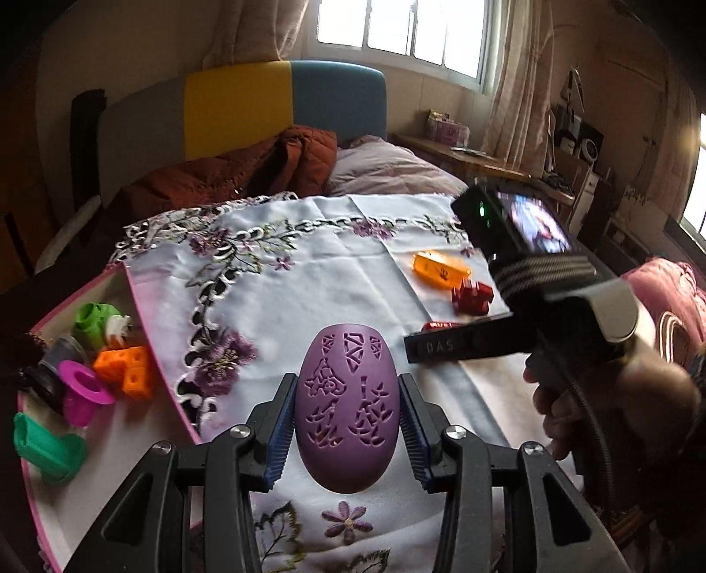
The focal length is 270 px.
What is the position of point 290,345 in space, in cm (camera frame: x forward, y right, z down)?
(22.0, -4.7, 3.1)

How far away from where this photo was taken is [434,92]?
1.073m

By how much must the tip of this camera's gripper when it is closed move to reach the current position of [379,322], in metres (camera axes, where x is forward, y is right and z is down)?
(0.120, 0.030, -0.021)

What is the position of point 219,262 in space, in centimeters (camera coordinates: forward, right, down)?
(29.6, -15.2, -5.4)

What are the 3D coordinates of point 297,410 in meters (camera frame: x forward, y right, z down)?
(0.099, -0.019, 0.040)

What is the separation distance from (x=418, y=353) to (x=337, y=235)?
9.50 inches

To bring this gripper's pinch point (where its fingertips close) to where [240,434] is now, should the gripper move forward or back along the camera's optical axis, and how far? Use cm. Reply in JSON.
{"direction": "back", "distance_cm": 5.8}

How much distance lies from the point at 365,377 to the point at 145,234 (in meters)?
0.416

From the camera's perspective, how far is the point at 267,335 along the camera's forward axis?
0.225 meters

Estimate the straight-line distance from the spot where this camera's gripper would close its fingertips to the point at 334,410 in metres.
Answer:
0.038

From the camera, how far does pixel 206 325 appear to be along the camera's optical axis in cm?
22.5

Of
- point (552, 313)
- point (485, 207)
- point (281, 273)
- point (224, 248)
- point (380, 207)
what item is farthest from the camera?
point (380, 207)

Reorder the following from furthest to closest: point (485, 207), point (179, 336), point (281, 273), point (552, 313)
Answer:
point (281, 273) → point (179, 336) → point (485, 207) → point (552, 313)

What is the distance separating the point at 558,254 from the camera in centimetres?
10.8

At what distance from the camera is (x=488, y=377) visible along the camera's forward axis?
0.212 meters

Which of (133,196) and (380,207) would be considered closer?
(380,207)

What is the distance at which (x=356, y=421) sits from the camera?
0.091m

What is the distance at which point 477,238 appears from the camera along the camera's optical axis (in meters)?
0.136

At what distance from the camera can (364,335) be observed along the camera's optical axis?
11.5cm

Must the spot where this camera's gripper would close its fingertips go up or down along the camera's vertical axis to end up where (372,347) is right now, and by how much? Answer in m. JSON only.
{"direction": "up", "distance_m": 0.018}

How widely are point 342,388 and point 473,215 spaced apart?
116mm

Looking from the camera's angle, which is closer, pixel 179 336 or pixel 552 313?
pixel 552 313

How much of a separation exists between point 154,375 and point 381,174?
63.2 cm

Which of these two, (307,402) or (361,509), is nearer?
(307,402)

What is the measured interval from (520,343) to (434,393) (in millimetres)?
102

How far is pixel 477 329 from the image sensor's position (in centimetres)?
12.8

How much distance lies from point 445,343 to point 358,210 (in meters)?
0.335
